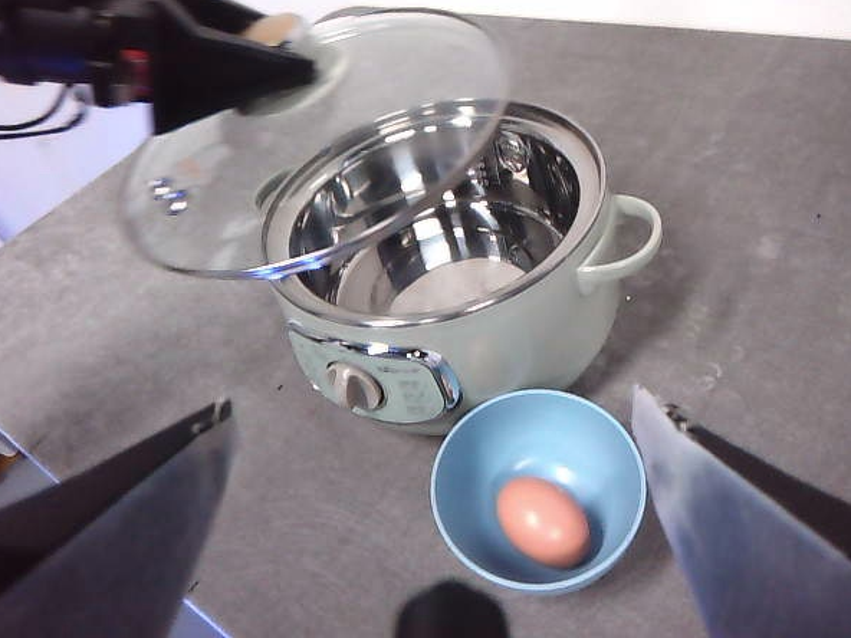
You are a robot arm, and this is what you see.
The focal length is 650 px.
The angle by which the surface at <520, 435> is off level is 65 deg.
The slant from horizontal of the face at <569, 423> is 67 deg.
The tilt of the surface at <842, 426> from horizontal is 0 deg.
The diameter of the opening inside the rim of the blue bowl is 11.1 centimeters.
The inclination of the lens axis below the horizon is 47 deg.
